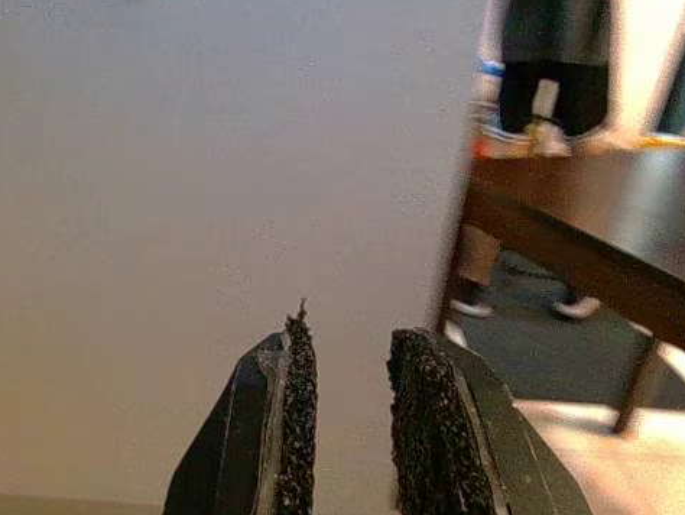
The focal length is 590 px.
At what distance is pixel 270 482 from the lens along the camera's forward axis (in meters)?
0.069

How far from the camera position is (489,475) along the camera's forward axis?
0.072 metres

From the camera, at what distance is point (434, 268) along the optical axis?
0.817 metres

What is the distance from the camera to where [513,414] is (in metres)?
0.083

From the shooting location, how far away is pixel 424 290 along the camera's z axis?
0.818 meters

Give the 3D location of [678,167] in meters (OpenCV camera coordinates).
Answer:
(0.557, -0.149, 1.022)

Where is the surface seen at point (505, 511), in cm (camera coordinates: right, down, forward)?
(1.9, 3.0, 6.8)

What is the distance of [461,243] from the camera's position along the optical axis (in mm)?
818

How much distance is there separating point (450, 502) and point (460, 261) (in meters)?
0.759

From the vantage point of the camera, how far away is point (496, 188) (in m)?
0.821

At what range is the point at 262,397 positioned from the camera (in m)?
0.082
